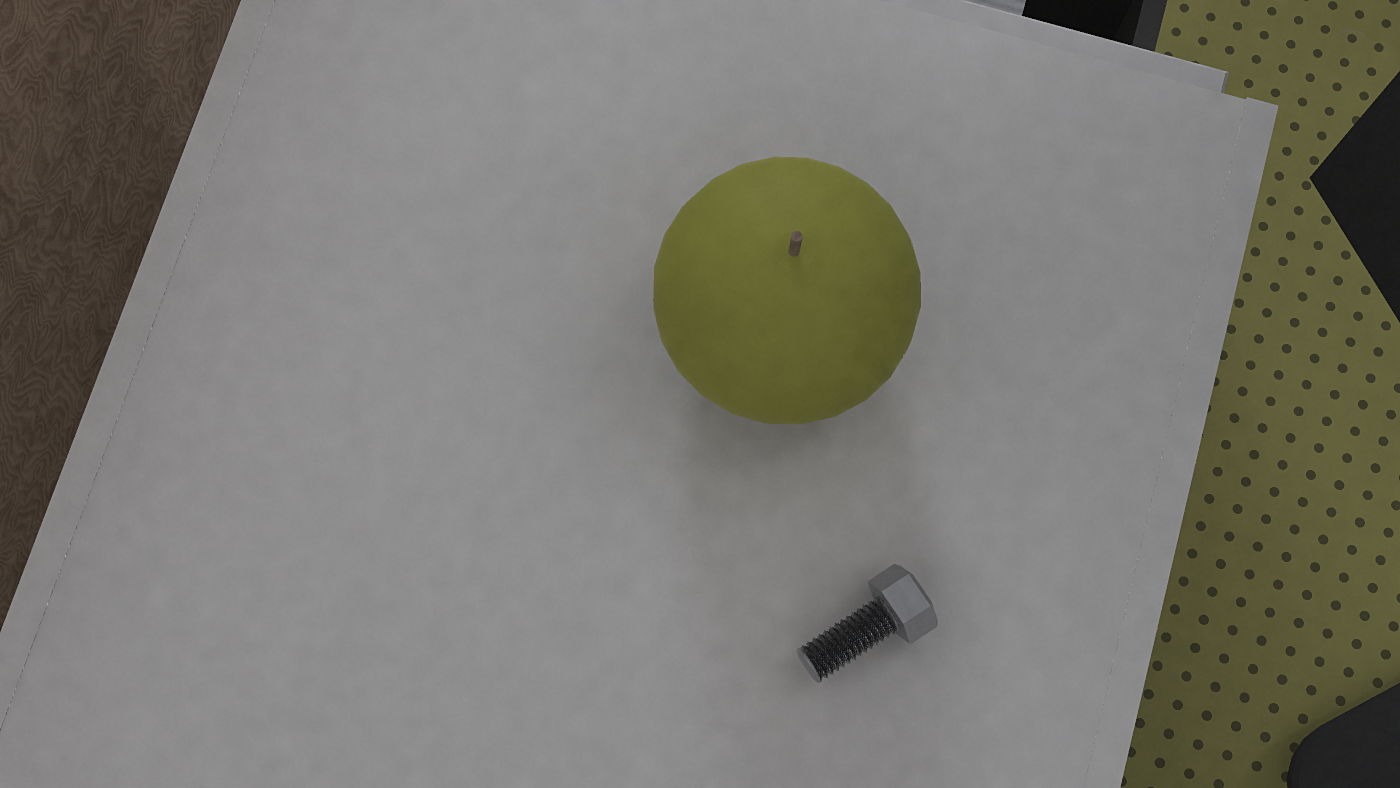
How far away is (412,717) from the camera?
1.594 feet

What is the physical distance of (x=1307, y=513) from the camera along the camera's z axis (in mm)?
776

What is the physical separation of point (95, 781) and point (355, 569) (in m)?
0.077

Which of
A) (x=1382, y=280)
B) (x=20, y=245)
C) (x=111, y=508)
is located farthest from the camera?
(x=1382, y=280)

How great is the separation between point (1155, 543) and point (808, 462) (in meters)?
0.087

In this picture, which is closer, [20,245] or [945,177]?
[945,177]

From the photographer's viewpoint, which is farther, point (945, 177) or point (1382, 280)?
point (1382, 280)

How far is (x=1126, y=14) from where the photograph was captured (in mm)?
761

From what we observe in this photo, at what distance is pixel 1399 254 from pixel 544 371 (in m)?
0.302

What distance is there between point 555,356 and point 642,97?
7.3 centimetres

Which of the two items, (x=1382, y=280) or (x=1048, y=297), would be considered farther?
(x=1382, y=280)

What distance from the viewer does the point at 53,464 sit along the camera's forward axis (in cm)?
71.5

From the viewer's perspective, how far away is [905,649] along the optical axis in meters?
0.492

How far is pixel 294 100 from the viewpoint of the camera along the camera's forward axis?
526mm

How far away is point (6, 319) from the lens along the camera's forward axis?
2.081 feet

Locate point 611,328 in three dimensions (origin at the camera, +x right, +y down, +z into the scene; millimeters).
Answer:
(-22, -16, 512)

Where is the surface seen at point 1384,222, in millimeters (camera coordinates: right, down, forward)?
(218, -55, 654)

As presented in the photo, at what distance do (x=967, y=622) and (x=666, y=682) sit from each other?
7.4 centimetres

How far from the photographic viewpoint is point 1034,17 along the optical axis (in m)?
0.787

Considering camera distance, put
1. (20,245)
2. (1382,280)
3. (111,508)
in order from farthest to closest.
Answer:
1. (1382,280)
2. (20,245)
3. (111,508)

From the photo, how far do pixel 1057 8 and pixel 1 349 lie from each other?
400 mm

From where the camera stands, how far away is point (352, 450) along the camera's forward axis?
0.502 m

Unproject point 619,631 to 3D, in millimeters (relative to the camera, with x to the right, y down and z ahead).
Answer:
(-19, 57, 492)
